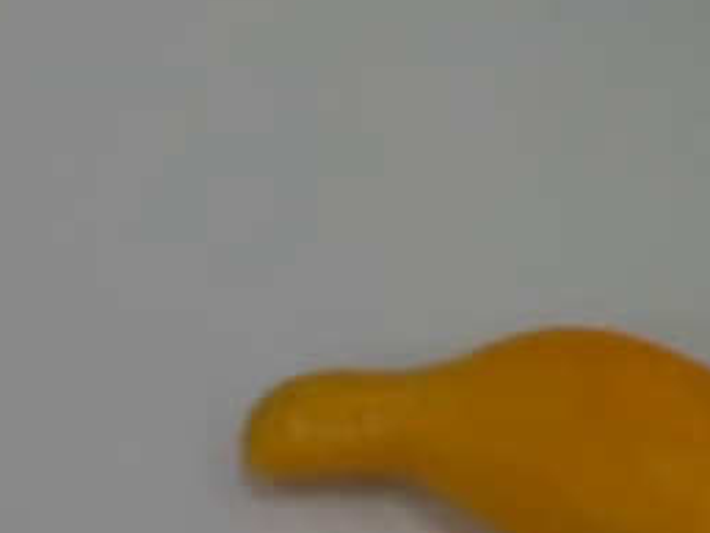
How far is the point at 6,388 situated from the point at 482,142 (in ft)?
0.30

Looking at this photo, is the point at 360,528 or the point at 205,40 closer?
the point at 360,528

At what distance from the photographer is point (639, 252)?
0.922 ft

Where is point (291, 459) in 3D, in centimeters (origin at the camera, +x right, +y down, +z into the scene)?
(-0.9, 2.7, 23.9)

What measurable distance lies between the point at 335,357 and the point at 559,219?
0.05 m

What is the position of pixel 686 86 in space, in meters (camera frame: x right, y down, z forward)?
(0.061, -0.033, 0.307)

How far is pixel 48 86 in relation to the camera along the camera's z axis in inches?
12.04

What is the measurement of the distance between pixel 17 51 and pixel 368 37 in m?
0.06

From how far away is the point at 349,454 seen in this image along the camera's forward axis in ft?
0.78

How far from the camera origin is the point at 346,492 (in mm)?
251

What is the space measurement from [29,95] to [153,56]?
0.91 inches

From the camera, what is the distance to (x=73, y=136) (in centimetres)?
29.8

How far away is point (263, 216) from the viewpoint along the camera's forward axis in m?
0.29

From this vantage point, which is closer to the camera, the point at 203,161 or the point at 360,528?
the point at 360,528

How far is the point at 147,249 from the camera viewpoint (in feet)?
0.92

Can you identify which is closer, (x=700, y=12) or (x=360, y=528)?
(x=360, y=528)

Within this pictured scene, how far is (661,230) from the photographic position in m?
0.28

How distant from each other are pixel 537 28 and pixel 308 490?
0.11m

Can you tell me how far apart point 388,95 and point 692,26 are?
6.2cm

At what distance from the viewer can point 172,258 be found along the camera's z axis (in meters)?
0.28

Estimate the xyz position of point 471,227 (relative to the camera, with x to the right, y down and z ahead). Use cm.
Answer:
(2.0, -0.7, 28.6)
